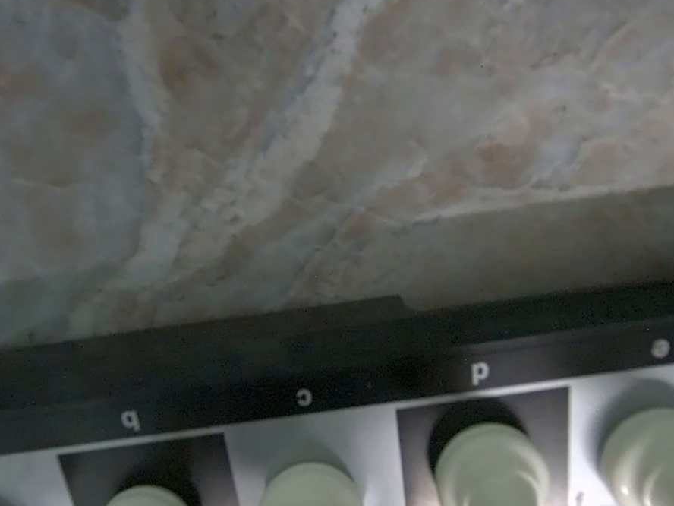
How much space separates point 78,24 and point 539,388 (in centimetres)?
10.1

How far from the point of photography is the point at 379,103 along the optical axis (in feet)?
0.322

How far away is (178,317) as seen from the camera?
4.11 inches

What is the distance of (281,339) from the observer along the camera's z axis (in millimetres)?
92

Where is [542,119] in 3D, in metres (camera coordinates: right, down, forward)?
(0.038, -0.022, 0.099)

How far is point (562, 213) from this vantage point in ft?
0.333

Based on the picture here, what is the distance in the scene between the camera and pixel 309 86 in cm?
9.8

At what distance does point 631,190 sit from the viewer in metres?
0.101

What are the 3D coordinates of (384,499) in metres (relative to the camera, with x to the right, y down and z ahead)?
(0.009, 0.044, 0.093)

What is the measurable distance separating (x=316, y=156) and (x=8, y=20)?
57 millimetres

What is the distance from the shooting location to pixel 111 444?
9.1cm

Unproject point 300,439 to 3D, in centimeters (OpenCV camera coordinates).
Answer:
(-0.7, 3.2, 9.1)

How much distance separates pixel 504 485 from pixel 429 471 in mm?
17

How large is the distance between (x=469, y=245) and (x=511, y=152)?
1.8cm

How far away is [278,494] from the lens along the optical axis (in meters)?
0.088

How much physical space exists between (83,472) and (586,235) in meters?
0.105

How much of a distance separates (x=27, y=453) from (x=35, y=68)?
0.065 m

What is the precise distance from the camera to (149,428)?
0.296ft
